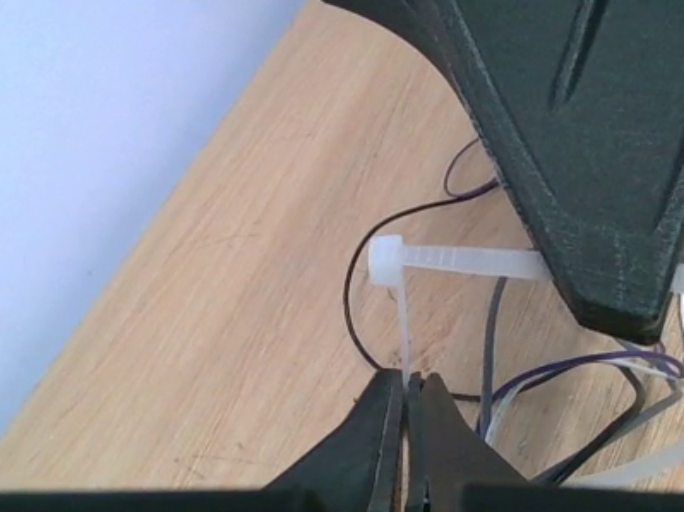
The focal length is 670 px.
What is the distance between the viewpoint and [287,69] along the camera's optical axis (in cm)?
65.0

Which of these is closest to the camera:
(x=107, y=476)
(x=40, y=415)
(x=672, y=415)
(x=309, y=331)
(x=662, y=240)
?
(x=662, y=240)

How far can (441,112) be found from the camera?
45.8 cm

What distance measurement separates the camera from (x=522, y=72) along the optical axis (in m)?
0.11

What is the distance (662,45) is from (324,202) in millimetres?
377

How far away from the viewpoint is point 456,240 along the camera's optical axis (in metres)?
0.37

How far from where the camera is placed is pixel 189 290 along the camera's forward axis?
504 millimetres

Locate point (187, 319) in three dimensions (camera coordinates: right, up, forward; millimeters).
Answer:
(-108, -45, 483)

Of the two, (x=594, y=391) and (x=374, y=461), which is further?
(x=594, y=391)

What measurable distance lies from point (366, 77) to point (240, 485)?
1.111 feet

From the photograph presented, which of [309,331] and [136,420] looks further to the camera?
[136,420]

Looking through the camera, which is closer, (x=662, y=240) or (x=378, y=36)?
(x=662, y=240)

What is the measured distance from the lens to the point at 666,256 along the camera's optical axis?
88mm

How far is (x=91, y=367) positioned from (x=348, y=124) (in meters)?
0.27

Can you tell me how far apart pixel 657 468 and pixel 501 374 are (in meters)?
0.08

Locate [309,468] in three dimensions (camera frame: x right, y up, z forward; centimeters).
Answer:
(-0.4, -2.8, 8.8)

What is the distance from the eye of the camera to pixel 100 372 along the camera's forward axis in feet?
1.67

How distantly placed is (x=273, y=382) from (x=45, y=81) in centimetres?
37.9

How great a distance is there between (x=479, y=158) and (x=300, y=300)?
5.46 inches

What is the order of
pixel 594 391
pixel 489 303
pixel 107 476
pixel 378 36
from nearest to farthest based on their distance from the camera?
pixel 594 391 < pixel 489 303 < pixel 107 476 < pixel 378 36

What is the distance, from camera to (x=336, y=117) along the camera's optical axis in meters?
0.54

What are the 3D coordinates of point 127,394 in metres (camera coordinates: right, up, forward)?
(-0.147, -0.096, 0.469)

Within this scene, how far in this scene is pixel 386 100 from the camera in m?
0.51
